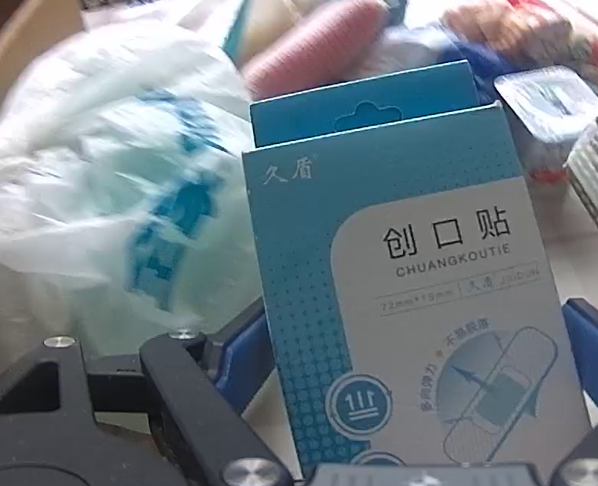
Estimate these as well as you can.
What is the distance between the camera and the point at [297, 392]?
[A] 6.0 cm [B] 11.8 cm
B
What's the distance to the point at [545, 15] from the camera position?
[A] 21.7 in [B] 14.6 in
B
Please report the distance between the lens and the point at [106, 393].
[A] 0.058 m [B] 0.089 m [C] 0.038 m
B
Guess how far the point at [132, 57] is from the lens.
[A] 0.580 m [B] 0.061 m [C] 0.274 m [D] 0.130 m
C
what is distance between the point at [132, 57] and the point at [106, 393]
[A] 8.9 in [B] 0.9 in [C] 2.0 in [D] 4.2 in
A
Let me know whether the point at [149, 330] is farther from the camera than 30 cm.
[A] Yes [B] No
B
